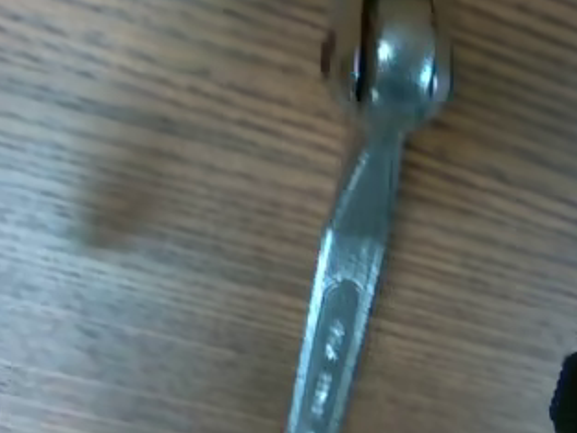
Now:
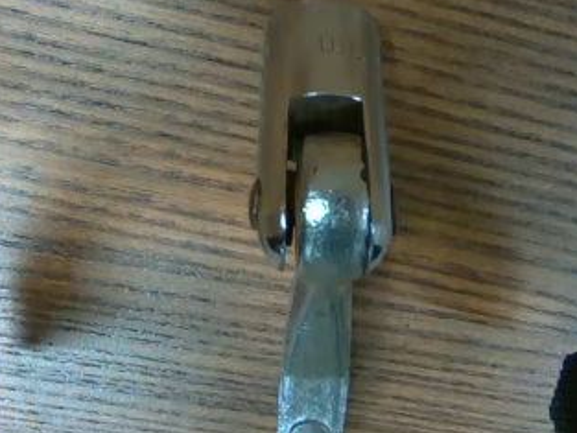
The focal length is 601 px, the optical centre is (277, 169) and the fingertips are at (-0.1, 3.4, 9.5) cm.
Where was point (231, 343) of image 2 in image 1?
[269, 222]
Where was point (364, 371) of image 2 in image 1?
[389, 260]
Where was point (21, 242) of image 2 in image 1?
[85, 105]
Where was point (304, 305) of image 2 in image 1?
[360, 159]
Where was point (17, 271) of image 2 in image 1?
[80, 136]
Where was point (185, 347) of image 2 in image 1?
[225, 223]
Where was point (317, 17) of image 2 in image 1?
out of view
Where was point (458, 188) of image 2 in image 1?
[497, 90]
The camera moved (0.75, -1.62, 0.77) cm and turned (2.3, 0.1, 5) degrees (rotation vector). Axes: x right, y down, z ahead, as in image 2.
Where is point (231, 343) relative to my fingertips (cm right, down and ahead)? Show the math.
Match in image 1: (269, 222)
Lens distortion: small
Without the rotation = (269, 222) rotated by (-2.3, -0.1, -5) degrees = (274, 247)
Shift in y = 247 - 343 = -96 px
Pixels from centre = 247 - 169 = 78 px
Depth = (focal length * move down - pixels from centre * move ahead) / shift = (601 * (-1.62) - 78 * 0.77) / (-96) = (-973.62 - 60.06) / (-96) = -1033.68 / (-96) = 10.8 cm
Right of the camera = (x - centre x) * depth / focal length = (231 - 277) * 10.8 / 601 = -0.8 cm
Down from the camera = (y - centre y) * depth / focal length = (343 - 169) * 10.8 / 601 = 3.1 cm
Offset = (right, down, depth) - fingertips = (-0.8, 3.1, 10.8) - (-0.1, 3.4, 9.5) = (-0.7, -0.3, 1.3) cm
Between the fingers? maybe
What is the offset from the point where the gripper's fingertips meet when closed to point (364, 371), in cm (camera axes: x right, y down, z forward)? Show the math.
Match in image 1: (389, 260)
Lens distortion: small
Without the rotation = (389, 260) rotated by (-2.3, -0.1, -5) degrees = (397, 275)
Shift in y = 275 - 371 = -96 px
Pixels from centre = 275 - 169 = 106 px
Depth = (focal length * move down - pixels from centre * move ahead) / shift = (601 * (-1.62) - 106 * 0.77) / (-96) = (-973.62 - 81.62) / (-96) = -1055.24 / (-96) = 11.0 cm
Right of the camera = (x - centre x) * depth / focal length = (364 - 277) * 11.0 / 601 = 1.6 cm
Down from the camera = (y - centre y) * depth / focal length = (371 - 169) * 11.0 / 601 = 3.7 cm
Offset = (right, down, depth) - fingertips = (1.6, 3.7, 11.0) - (-0.1, 3.4, 9.5) = (1.7, 0.3, 1.5) cm
Between the fingers? maybe
